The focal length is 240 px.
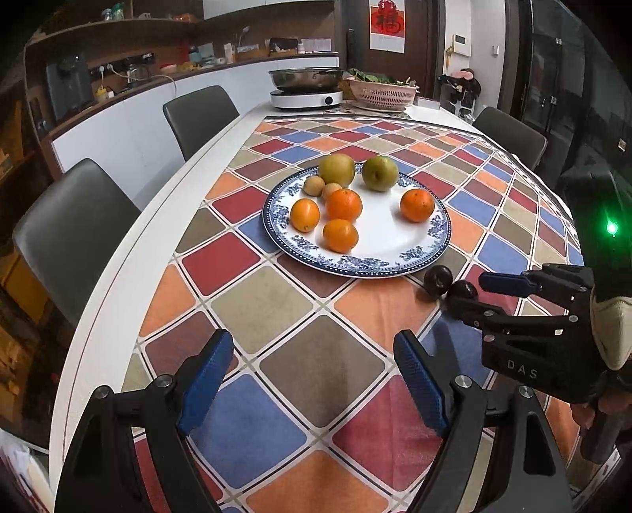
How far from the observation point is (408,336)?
0.341ft

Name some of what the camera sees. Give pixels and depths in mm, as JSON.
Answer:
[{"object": "pan", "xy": [306, 85], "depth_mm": 609}, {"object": "blue-and-white plate", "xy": [395, 260], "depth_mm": 216}]

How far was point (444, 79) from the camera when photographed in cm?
141.8

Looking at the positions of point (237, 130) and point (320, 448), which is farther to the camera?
point (237, 130)

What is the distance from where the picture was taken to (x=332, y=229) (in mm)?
225

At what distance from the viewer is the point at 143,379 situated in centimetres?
15.3

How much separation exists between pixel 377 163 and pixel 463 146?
402 mm

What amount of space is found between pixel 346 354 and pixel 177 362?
13.7 centimetres

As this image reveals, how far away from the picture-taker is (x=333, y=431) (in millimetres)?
134

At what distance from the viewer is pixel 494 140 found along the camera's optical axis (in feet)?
1.953

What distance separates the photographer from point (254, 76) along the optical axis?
141.8cm

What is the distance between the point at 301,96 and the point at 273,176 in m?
0.467

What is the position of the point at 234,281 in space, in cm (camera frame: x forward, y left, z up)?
(22.2, 7.5, -1.3)

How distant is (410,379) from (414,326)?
10.3cm

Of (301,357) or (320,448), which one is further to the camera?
(301,357)

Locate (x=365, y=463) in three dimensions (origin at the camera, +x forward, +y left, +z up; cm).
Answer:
(11.7, -3.4, -12.7)

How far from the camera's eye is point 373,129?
51.8cm

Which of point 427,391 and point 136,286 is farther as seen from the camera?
point 136,286
